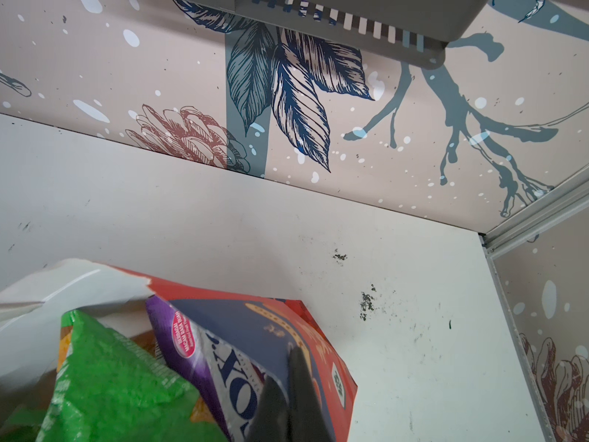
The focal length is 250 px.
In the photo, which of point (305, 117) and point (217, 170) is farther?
point (217, 170)

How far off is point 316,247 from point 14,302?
1.374 feet

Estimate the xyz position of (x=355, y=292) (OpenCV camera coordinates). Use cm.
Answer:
(11.0, 12.2, 45.5)

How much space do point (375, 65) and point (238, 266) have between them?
375 mm

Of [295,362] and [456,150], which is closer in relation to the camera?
[295,362]

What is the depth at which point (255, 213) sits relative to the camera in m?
0.500

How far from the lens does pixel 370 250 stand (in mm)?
508

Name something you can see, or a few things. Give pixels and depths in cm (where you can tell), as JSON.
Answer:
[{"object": "purple packet", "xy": [204, 355]}, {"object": "green packet", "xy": [108, 375], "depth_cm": 11.4}]

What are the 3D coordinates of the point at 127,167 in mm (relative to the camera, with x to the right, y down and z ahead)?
(-341, -103, 497)

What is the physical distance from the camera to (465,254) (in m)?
0.551

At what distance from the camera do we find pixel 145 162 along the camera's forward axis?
511mm

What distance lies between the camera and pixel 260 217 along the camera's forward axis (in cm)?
49.8

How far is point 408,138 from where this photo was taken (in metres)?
0.458

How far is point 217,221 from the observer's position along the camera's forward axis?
47.2 cm

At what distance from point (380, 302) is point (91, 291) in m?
0.436

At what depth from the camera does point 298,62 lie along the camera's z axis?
38.6 cm

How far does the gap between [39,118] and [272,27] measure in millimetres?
542

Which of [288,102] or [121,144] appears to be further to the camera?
[121,144]
